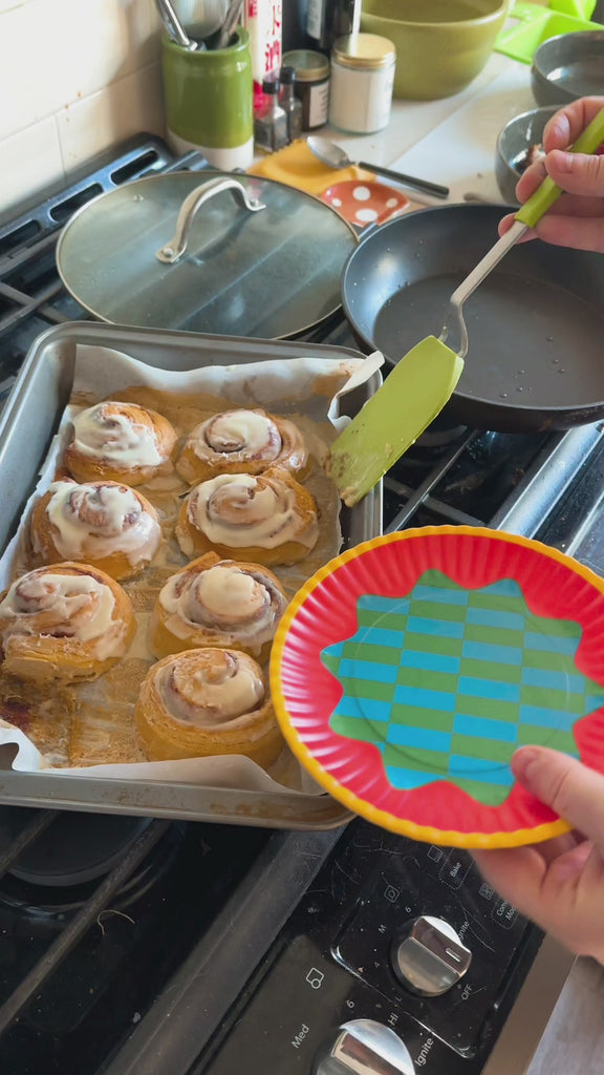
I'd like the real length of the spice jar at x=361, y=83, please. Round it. 4 inches
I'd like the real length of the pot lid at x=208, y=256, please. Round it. 10 inches
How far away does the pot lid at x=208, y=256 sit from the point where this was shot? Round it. 43 inches
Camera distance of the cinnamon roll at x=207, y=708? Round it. 33 inches
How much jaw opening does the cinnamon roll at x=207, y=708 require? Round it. 4 inches
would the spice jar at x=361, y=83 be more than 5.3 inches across no
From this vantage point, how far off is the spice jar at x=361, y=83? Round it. 49 inches
